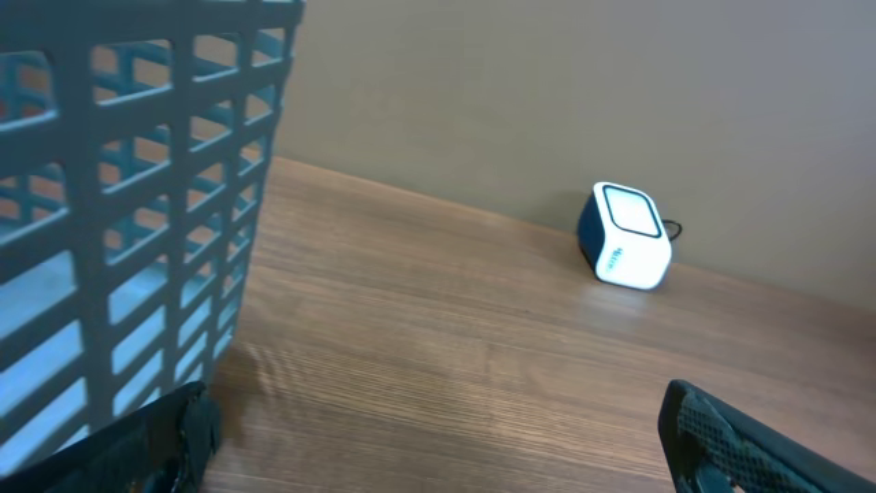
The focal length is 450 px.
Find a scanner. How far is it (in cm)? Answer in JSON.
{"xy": [630, 236], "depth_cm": 52.7}
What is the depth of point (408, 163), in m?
0.622
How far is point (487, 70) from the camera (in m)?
0.560
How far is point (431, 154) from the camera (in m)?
0.615
